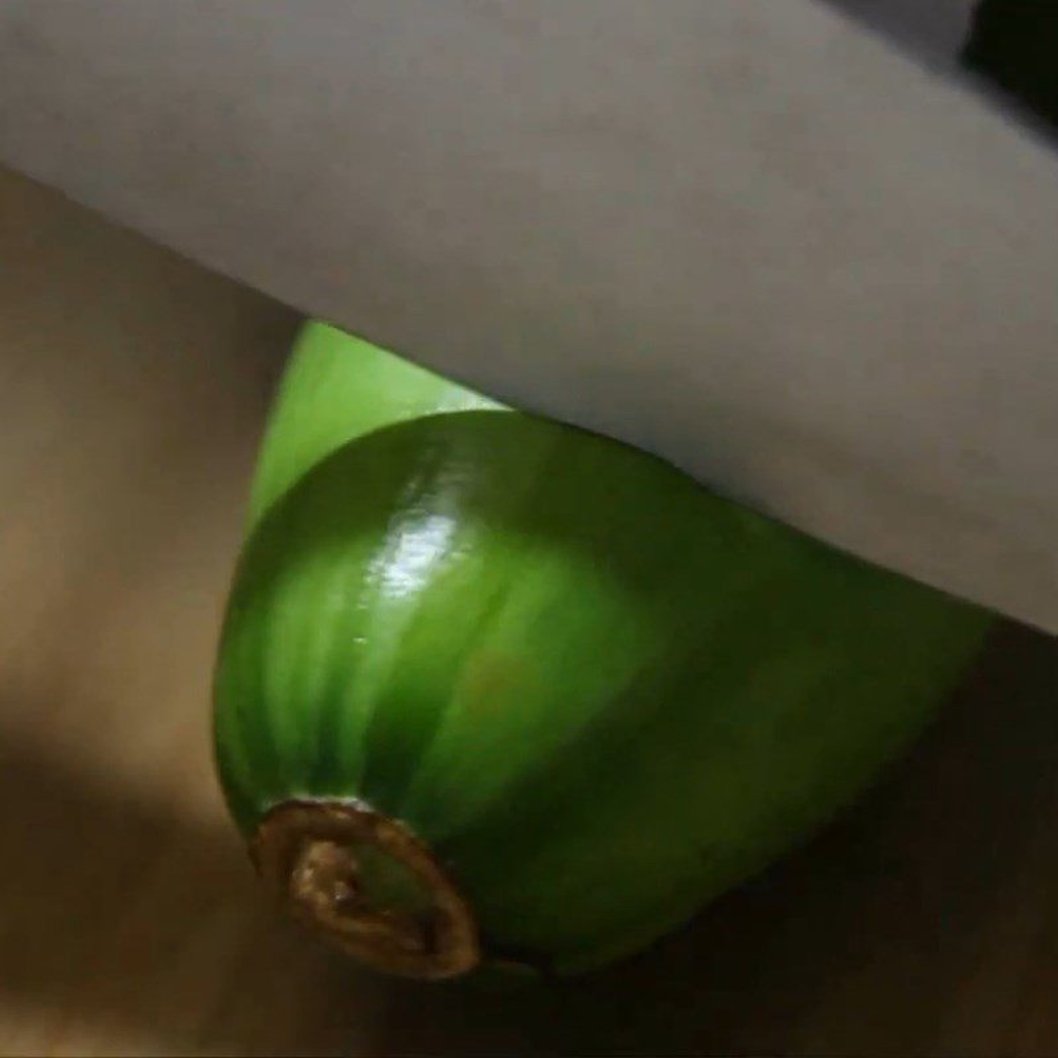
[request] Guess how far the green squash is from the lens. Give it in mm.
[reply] 246
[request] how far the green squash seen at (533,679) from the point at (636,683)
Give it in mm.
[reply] 10
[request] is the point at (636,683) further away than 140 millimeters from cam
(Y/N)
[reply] Y.
